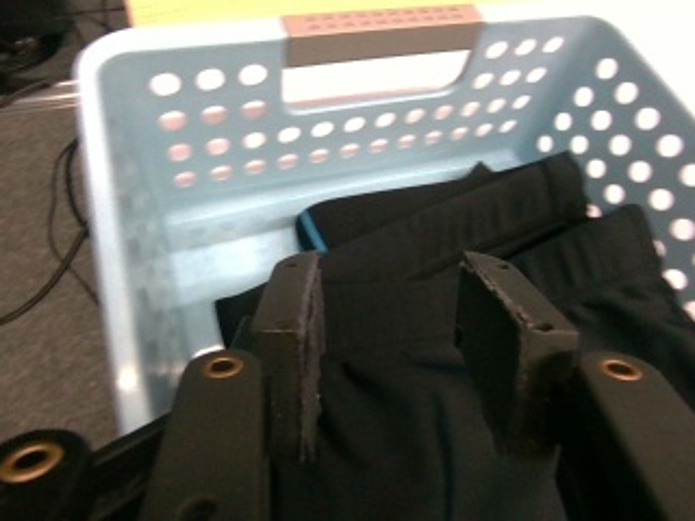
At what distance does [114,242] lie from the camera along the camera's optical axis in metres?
0.118

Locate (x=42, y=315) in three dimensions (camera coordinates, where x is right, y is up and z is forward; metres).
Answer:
(-0.635, -0.115, 0.978)

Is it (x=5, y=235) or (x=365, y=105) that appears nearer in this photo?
(x=365, y=105)

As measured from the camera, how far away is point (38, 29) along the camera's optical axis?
1.200m

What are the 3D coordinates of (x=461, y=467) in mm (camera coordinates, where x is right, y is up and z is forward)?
(39, -71, 161)

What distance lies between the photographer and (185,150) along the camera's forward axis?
0.622ft

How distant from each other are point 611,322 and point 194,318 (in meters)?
0.173

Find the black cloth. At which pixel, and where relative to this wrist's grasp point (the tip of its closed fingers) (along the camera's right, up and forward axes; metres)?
(496,218), offset (0.053, 0.025, 0.086)

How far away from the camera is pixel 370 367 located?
0.564 feet

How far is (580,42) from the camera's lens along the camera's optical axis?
0.682 ft

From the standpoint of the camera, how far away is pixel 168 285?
18.1 centimetres

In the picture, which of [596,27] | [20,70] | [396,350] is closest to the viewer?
[396,350]

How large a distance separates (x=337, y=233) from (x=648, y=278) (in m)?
0.130

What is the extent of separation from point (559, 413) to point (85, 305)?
1104 mm

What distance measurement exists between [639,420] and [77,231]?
4.001 ft

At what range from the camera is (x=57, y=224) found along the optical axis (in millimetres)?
1082

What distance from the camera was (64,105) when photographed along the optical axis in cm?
124.4

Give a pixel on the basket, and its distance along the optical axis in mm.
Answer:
[107, 163], 129 mm

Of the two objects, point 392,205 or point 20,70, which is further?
point 20,70
